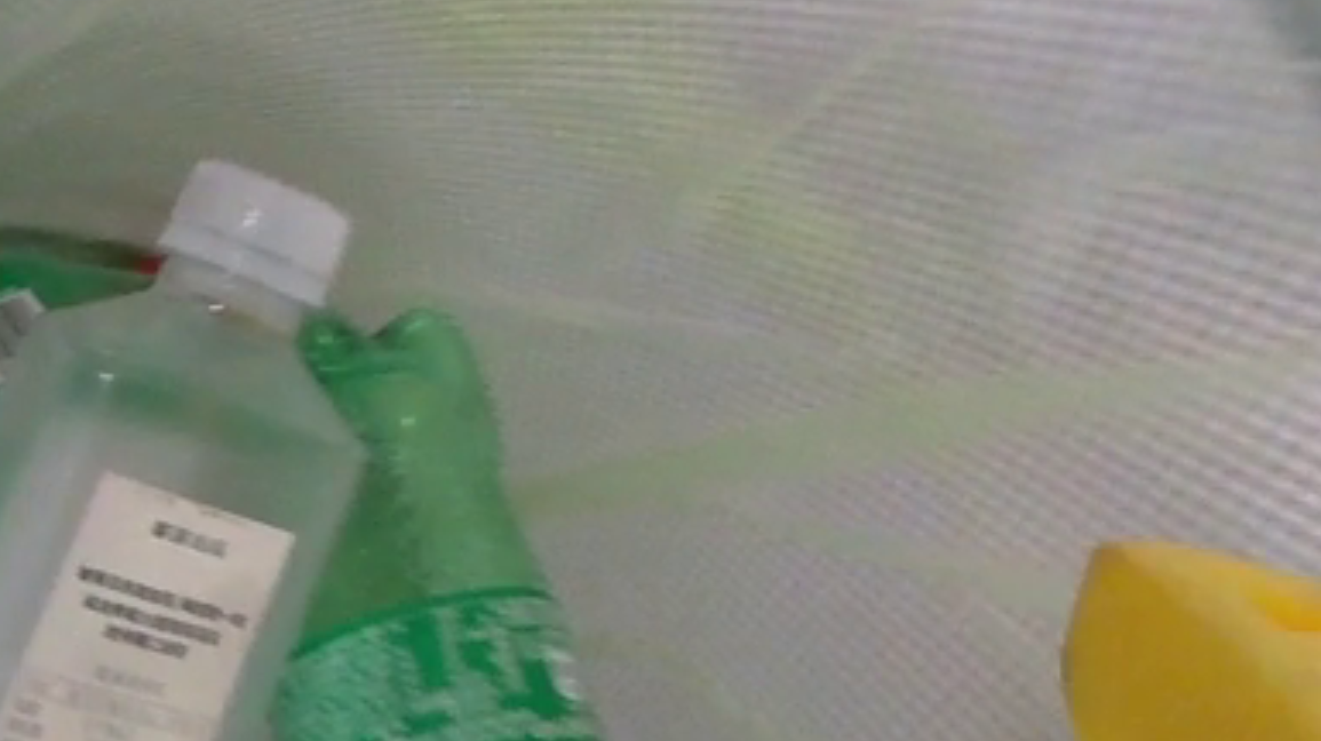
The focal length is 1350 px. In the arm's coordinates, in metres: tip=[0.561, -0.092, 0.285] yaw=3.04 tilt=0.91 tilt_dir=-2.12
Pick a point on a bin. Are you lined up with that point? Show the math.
Bin: pixel (838, 56)
Going straight down, the gripper lands at: (101, 577)
Offset right in the image ≈ 0.069 m
Offset up in the image ≈ 0.068 m
Image right, in the arm's axes = (cos(yaw), sin(yaw)) = (cos(3.04), sin(3.04)) = (-0.995, 0.101)
Image up, in the arm's axes = (-sin(yaw), cos(yaw)) = (-0.101, -0.995)
Move = offset right × image right + offset up × image up = 0.069 × (-0.995, 0.101) + 0.068 × (-0.101, -0.995) = (-0.076, -0.061) m
Goal = tip + move = (0.561, -0.092) + (-0.076, -0.061) = (0.485, -0.153) m
Distance to move = √((-0.076)² + (-0.061)²) = 0.097 m
Lined up (within 0.02 m)? 0.097 ≥ 0.02, so no
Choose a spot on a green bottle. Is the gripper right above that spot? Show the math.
Green bottle: pixel (437, 550)
Going straight down, the gripper lands at: (101, 577)
Offset right in the image ≈ 0.067 m
Offset up in the image ≈ 0.006 m
Image right, in the arm's axes = (cos(yaw), sin(yaw)) = (cos(3.04), sin(3.04)) = (-0.995, 0.101)
Image up, in the arm's axes = (-sin(yaw), cos(yaw)) = (-0.101, -0.995)
Move = offset right × image right + offset up × image up = 0.067 × (-0.995, 0.101) + 0.006 × (-0.101, -0.995) = (-0.067, 0.001) m
Goal = tip + move = (0.561, -0.092) + (-0.067, 0.001) = (0.494, -0.091) m
Distance to move = √((-0.067)² + 0.001²) = 0.067 m
Lined up (within 0.02 m)? 0.067 ≥ 0.02, so no
